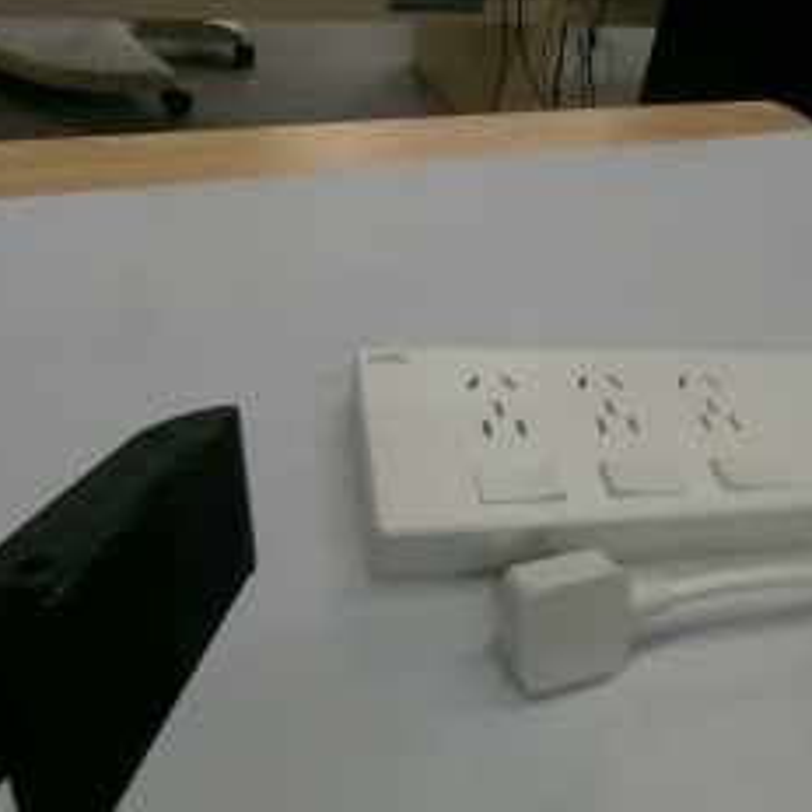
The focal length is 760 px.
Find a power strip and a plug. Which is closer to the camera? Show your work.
Power strip: pixel (642, 453), depth ≈ 27.2 cm
Plug: pixel (565, 593), depth ≈ 21.2 cm
Comparison: 21.2 < 27.2
Answer: plug
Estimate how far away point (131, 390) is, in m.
0.281
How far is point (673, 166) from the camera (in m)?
0.529
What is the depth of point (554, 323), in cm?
36.1
